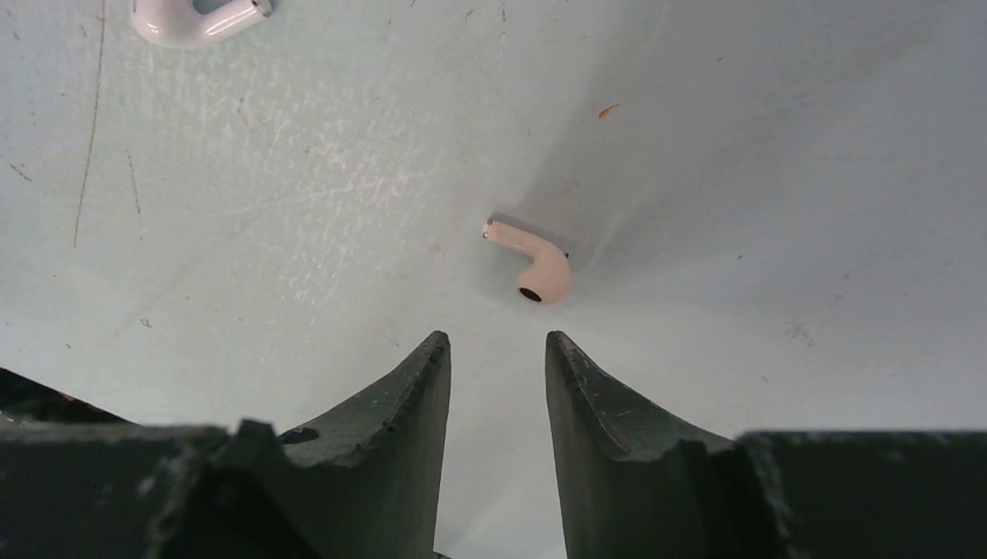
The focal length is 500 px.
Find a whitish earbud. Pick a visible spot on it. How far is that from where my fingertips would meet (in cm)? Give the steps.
Where the fingertips would meet: at (495, 340), depth ≈ 14.9 cm
Whitish earbud: at (158, 29), depth ≈ 12.0 cm
Forward = object depth - fingertip depth = 12.0 - 14.9 = -2.9 cm
Right of the fingertips ≈ -8.1 cm
Down from the fingertips ≈ -7.8 cm
Total distance = √(forward² + right² + down²) = √((-2.9)² + (-8.1)² + (-7.8)²) = 11.6 cm
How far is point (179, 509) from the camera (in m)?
0.032
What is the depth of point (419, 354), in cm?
12.1
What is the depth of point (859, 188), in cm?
13.2
